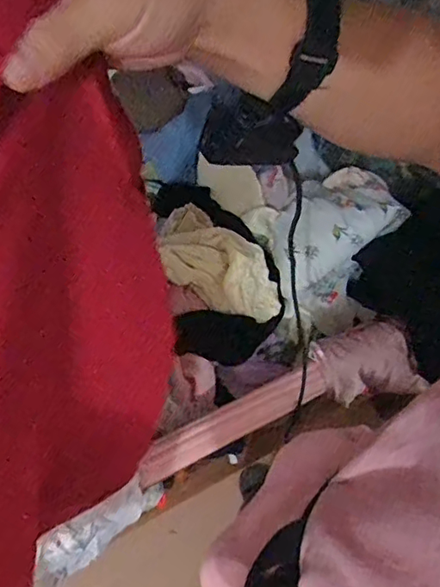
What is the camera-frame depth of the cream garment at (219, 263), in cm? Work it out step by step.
Edge pixels: (158, 231), (280, 307)
Actual size parallel to the image plane ~ 21.3 cm
Size in pixels = sqrt((280 - 158)**2 + (307 - 231)**2) = 144 px
Focal length ~ 550 px
Depth = focal length * actual size / size in pixels = 550 * 21.3 / 144 = 81.4 cm
